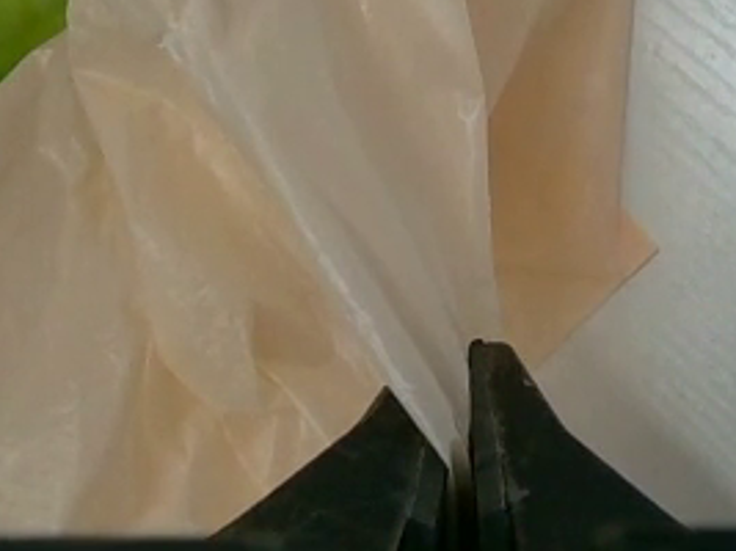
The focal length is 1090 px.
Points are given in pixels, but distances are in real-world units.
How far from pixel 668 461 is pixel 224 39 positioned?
0.105m

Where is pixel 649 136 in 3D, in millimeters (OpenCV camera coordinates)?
(52, -26, 195)

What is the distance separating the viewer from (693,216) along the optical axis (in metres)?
0.190

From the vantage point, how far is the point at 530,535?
79 mm

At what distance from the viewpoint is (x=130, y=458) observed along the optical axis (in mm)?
204

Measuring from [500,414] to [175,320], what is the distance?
9.2 cm

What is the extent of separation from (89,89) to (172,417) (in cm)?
6.0

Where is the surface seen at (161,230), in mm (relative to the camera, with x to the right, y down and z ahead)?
(-34, -8, 186)

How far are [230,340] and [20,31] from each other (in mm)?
75

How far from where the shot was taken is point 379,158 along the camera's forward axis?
0.151m

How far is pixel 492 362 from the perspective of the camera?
0.130 meters

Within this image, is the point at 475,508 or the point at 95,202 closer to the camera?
the point at 475,508

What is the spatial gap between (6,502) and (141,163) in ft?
0.226

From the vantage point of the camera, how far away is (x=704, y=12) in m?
0.191

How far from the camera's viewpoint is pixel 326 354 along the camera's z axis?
6.99 inches

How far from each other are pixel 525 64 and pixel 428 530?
5.11 inches

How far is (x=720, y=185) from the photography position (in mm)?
188

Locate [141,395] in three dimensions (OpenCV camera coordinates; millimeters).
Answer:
(-40, 21, 202)

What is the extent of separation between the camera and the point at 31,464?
205mm
